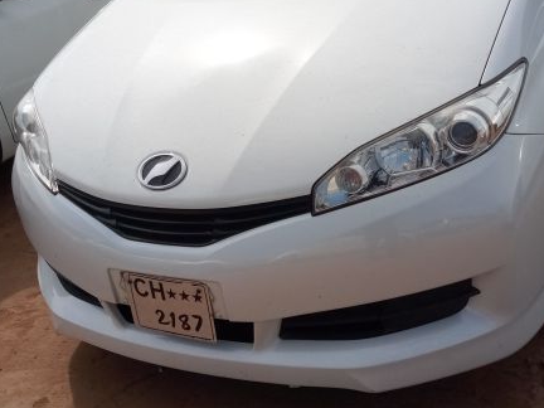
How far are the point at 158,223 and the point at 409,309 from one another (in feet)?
2.33

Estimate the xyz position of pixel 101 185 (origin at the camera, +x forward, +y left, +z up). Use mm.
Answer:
(2203, 476, 52)

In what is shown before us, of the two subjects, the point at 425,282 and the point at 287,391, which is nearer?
the point at 425,282

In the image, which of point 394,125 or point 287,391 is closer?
point 394,125

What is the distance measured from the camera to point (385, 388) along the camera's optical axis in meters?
2.04

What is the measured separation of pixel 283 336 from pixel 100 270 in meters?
0.55

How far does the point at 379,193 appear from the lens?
194 cm

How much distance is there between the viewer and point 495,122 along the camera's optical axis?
1977 mm

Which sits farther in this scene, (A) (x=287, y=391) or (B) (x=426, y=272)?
(A) (x=287, y=391)

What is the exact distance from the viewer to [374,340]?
6.71 ft

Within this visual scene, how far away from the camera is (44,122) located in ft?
8.32

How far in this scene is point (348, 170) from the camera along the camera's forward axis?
6.42ft

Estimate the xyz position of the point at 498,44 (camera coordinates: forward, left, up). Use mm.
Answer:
(2083, -619, 436)

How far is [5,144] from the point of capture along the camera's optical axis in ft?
13.8

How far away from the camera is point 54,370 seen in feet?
9.33

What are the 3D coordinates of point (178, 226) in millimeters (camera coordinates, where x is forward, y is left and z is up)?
(2078, 247, -58)

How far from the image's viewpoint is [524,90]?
2051mm

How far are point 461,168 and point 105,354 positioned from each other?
1.54 meters

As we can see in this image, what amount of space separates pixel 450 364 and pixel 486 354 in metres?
0.11

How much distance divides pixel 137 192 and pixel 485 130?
36.8 inches

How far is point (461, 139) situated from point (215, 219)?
0.67m
